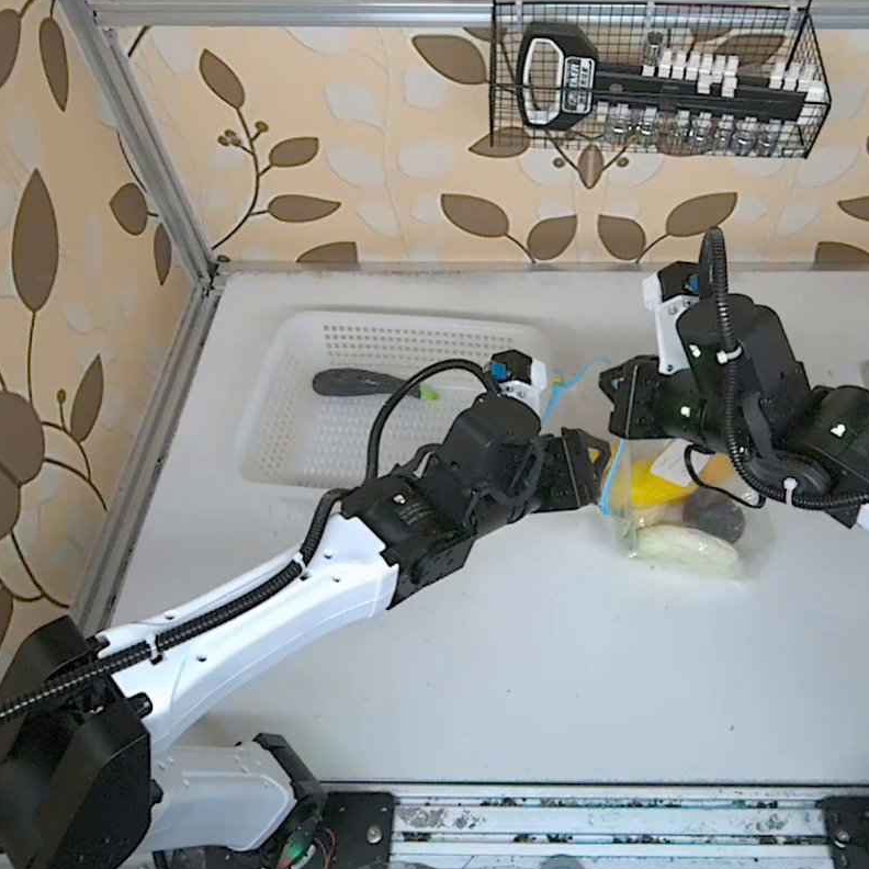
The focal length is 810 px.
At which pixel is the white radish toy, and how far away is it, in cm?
(700, 552), 88.0 cm
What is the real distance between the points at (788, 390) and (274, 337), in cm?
68.9
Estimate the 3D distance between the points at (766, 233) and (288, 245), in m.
0.73
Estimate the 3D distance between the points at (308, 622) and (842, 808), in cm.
56.9
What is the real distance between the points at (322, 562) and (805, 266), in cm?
97.0
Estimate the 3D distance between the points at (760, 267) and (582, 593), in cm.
61.3
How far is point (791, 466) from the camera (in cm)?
52.8
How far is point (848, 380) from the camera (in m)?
1.10
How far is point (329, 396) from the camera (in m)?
1.08
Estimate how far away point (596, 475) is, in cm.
74.7
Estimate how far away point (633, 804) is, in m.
0.78
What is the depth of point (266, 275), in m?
1.23
